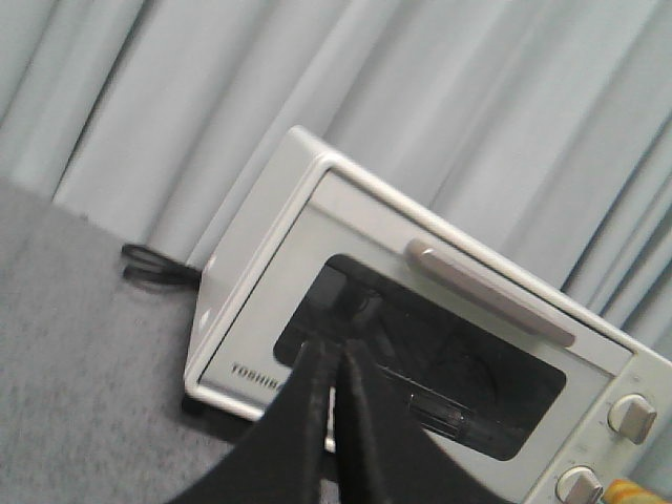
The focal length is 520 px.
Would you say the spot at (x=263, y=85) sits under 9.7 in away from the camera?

no

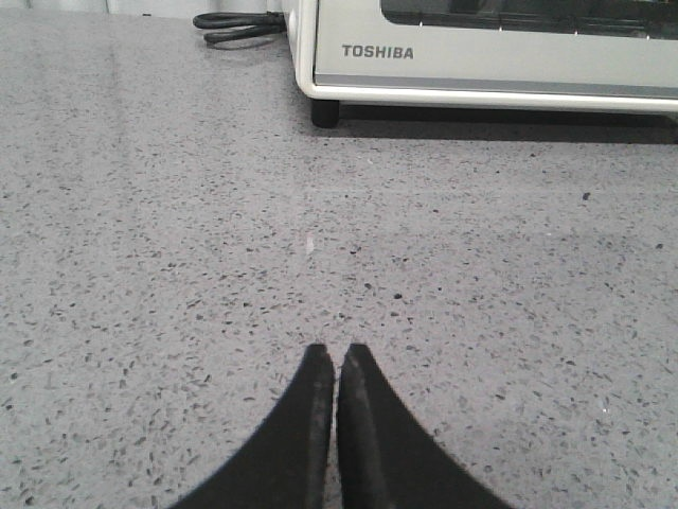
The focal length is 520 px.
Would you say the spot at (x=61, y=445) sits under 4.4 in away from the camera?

no

